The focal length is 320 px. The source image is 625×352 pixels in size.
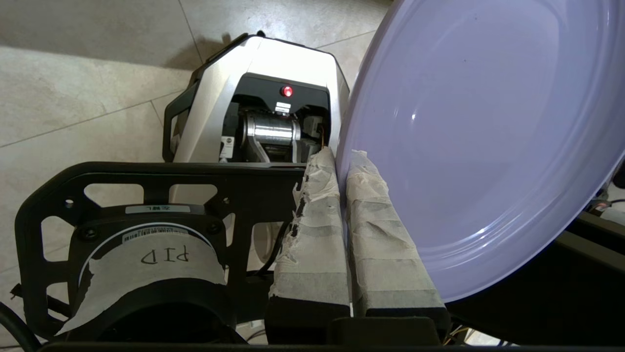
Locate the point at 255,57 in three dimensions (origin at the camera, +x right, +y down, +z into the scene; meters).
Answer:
(-0.144, -0.304, 0.782)

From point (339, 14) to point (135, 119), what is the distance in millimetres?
735

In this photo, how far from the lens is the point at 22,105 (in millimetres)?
811

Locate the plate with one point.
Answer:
[478,137]

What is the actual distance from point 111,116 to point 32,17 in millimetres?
270

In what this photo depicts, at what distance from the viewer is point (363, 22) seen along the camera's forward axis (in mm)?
1119

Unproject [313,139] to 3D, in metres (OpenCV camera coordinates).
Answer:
(-0.001, -0.128, 0.966)

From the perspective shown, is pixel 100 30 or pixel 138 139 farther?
pixel 138 139

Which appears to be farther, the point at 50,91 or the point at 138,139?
the point at 138,139

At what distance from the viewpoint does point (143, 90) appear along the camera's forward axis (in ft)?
3.011

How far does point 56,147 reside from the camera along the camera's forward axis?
0.881 m

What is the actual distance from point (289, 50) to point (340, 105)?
22.5 centimetres

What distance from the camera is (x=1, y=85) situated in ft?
2.556

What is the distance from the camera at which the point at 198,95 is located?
0.770 metres

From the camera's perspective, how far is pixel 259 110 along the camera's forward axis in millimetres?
885

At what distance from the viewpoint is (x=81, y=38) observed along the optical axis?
0.810 metres

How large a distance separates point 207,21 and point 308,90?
370 mm
